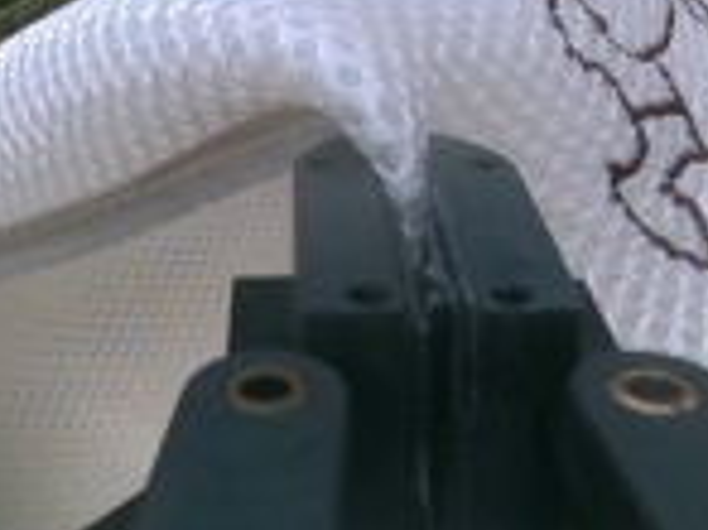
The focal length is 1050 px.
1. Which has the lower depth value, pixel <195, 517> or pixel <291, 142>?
pixel <195, 517>
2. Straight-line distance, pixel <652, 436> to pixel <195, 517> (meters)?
0.031
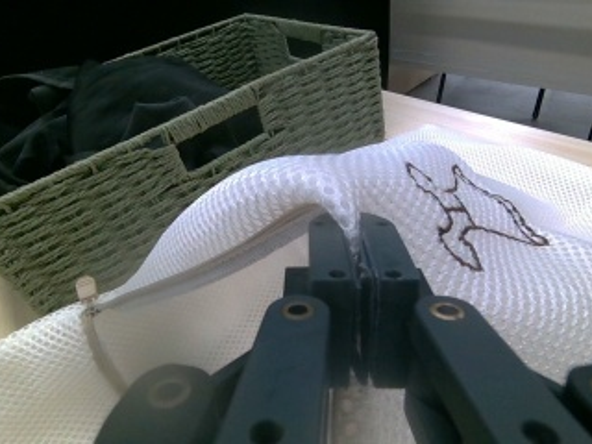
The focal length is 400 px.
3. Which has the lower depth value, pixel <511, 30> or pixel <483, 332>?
pixel <483, 332>
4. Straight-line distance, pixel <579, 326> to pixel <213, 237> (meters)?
0.149
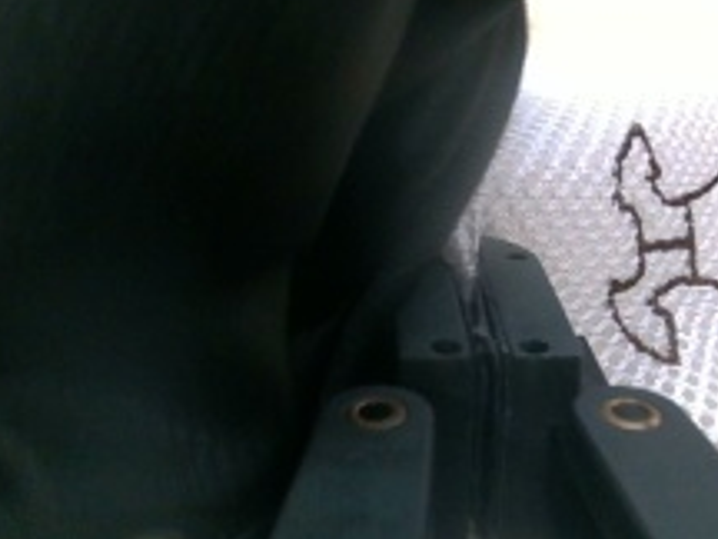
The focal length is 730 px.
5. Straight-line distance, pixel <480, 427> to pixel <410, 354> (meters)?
0.012
